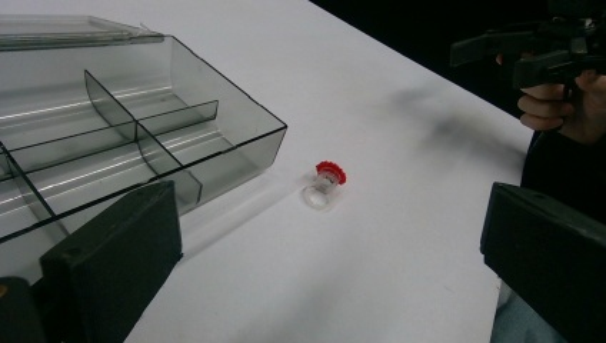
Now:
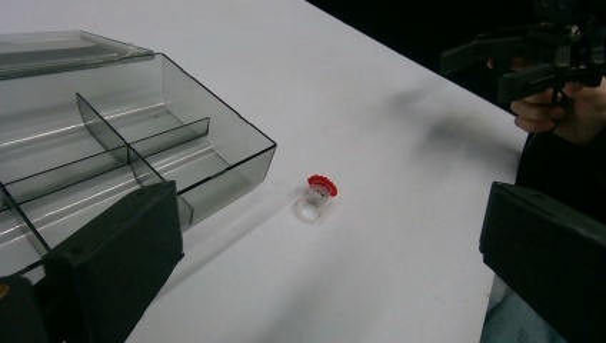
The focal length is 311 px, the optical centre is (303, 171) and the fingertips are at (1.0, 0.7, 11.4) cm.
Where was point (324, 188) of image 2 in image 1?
[333, 175]
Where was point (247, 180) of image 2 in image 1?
[255, 165]
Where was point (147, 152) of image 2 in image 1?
[154, 132]
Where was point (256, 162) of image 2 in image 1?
[266, 142]
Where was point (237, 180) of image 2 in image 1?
[245, 164]
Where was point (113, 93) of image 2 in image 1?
[121, 76]
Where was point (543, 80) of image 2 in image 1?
[560, 66]
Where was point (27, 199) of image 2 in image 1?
[33, 169]
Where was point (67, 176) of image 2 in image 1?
[73, 151]
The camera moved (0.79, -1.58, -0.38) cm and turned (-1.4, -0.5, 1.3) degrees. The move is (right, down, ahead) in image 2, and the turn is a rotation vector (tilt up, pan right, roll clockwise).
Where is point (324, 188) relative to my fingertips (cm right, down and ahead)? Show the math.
Same point in image 1: (333, 175)
Lens distortion: small
Corrected for the turn = (333, 175) rotated by (1.4, 0.5, -1.3) degrees = (336, 167)
Disparity in y = 167 - 188 = -21 px
Pixels from centre = 167 - 171 = -4 px
Depth = (focal length × move down - pixels from centre × move ahead) / disparity = (311 × (-1.58) - (-4) × (-0.38)) / (-21) = (-491.38 - 1.52) / (-21) = -492.9 / (-21) = 23.5 cm
Right of the camera = (x - centre x) × depth / focal length = (324 - 303) × 23.5 / 311 = 1.6 cm
Down from the camera = (y - centre y) × depth / focal length = (188 - 171) × 23.5 / 311 = 1.3 cm
Offset = (right, down, depth) - fingertips = (1.6, 1.3, 23.5) - (1.0, 0.7, 11.4) = (0.6, 0.6, 12.1) cm
Between the fingers? no
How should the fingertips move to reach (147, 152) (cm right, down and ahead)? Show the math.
Same point in image 1: (154, 132)
Lens distortion: small
Corrected for the turn = (154, 132) rotated by (1.4, 0.5, -1.3) degrees = (156, 128)
Disparity in y = 128 - 152 = -24 px
Pixels from centre = 128 - 171 = -43 px
Depth = (focal length × move down - pixels from centre × move ahead) / disparity = (311 × (-1.58) - (-43) × (-0.38)) / (-24) = (-491.38 - 16.34) / (-24) = -507.72 / (-24) = 21.2 cm
Right of the camera = (x - centre x) × depth / focal length = (147 - 303) × 21.2 / 311 = -10.6 cm
Down from the camera = (y - centre y) × depth / focal length = (152 - 171) × 21.2 / 311 = -1.3 cm
Offset = (right, down, depth) - fingertips = (-10.6, -1.3, 21.2) - (1.0, 0.7, 11.4) = (-11.6, -2.0, 9.8) cm
Between the fingers? no
